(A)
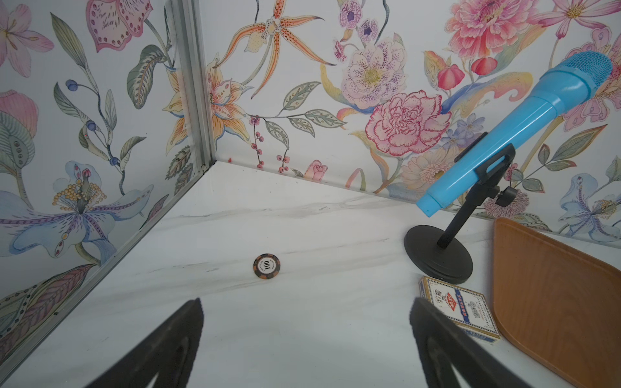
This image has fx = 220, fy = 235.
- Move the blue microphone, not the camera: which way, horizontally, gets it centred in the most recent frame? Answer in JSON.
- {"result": "left"}
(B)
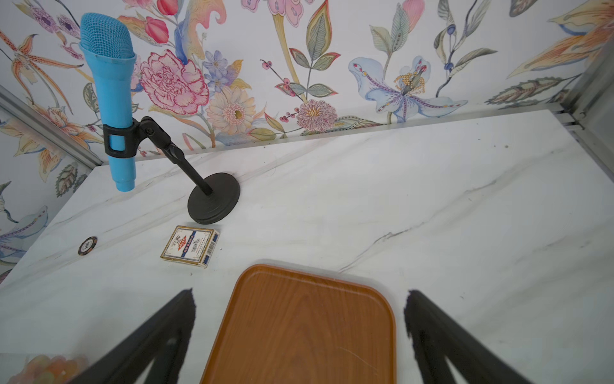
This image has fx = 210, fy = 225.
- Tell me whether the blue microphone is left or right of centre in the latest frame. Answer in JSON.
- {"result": "left"}
